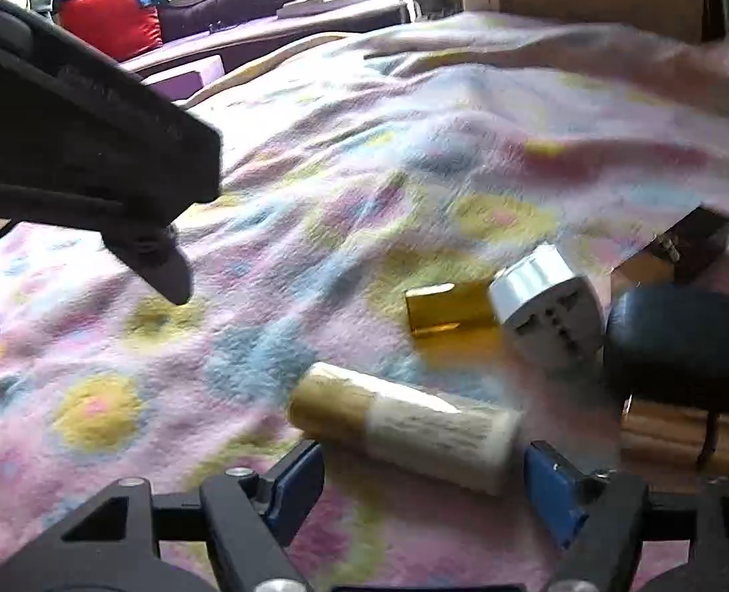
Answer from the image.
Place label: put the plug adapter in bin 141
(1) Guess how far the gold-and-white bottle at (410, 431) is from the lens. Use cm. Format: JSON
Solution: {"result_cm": 15.6}
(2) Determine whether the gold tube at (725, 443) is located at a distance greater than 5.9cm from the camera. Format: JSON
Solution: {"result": true}
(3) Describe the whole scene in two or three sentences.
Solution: A dark gripper with blue pads reaches over a soft, colourful blanket where several small objects lie. A gold-and-white cylinder is between the gripper's fingers, with a shiny amber piece, a white plug adapter and some dark and brown items beyond it. A red cushion can be seen in the background.
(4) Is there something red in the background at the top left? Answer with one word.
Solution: Yes
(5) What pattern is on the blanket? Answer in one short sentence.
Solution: It has a flower pattern in soft colours.
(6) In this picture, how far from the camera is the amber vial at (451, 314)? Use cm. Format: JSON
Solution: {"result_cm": 20.8}
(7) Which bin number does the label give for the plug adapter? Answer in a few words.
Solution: Bin 141
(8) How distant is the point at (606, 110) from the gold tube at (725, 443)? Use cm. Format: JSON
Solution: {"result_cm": 32.2}
